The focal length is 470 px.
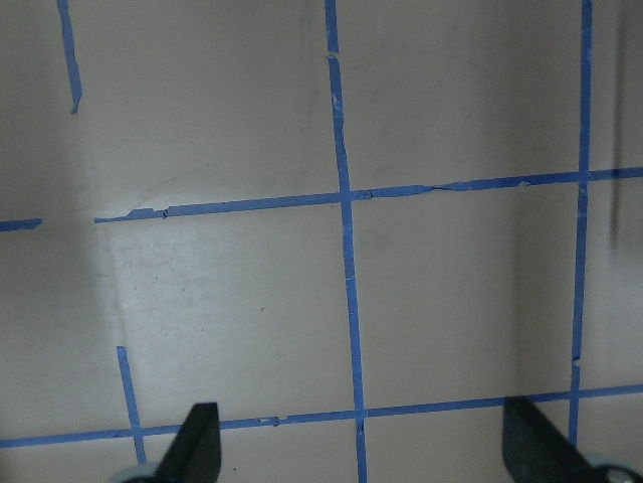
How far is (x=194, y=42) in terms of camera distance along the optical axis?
43.3cm

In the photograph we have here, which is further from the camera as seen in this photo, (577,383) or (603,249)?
(577,383)

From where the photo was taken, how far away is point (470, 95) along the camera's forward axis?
0.447 metres

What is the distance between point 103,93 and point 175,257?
0.555 ft

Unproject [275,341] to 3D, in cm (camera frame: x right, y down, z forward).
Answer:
(-5.1, 10.6, 49.7)

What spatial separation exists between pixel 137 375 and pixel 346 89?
36.8cm

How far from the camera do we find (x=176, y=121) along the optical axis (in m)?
0.447

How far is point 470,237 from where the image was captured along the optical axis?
477 millimetres

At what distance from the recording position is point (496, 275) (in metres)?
0.485

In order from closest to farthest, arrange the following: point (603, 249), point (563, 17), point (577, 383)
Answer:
point (563, 17) < point (603, 249) < point (577, 383)

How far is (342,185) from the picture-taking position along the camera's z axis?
46.3 centimetres

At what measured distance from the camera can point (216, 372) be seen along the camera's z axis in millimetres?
503

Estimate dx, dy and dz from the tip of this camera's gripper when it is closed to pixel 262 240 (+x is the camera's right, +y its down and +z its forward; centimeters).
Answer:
(-7.3, -5.8, 31.3)

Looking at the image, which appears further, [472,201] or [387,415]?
[387,415]

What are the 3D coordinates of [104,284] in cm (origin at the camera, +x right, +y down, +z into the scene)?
(-22.4, 4.4, 47.9)

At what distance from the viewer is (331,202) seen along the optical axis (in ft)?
1.530

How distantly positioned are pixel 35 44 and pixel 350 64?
0.292 meters

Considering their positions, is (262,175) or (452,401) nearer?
(262,175)

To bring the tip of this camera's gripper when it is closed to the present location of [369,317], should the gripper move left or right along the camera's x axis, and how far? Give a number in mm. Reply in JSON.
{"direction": "right", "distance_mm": 36}

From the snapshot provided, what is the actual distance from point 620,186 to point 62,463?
667 millimetres

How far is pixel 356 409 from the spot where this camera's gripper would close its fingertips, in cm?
37.8

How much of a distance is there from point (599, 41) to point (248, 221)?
0.377m

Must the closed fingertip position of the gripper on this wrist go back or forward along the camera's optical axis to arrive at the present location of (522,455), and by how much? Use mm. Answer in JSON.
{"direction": "back", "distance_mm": 30}

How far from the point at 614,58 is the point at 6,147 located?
0.589 meters

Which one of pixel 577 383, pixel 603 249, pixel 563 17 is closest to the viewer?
pixel 563 17

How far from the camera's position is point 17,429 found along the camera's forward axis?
1.679 feet

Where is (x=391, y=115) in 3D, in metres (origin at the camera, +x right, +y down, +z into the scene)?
(0.065, -0.121, 0.450)
